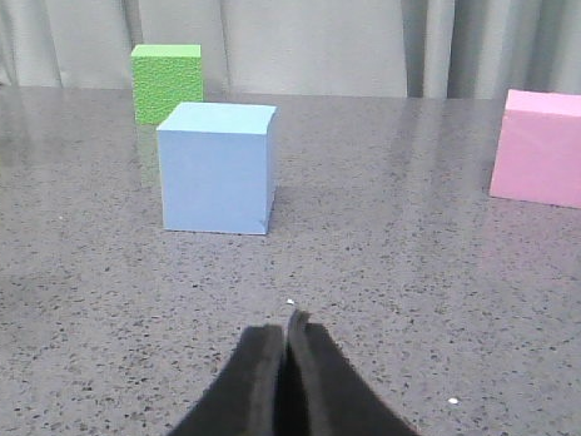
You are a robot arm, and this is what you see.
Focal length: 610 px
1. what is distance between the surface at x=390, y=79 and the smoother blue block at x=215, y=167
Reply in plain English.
My estimate is 15.2 in.
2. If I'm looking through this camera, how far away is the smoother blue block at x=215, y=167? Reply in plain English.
Depth: 13.2 in.
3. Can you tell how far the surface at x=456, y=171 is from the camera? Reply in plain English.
The depth is 18.2 in.
